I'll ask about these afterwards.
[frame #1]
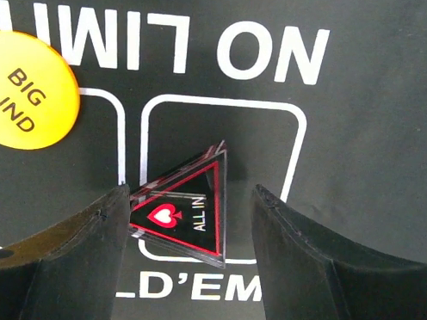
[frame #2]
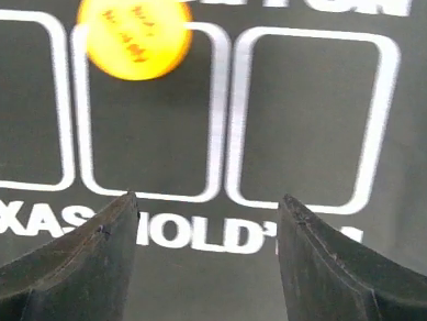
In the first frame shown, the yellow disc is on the left.
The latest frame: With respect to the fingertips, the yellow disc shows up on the left side of the frame.
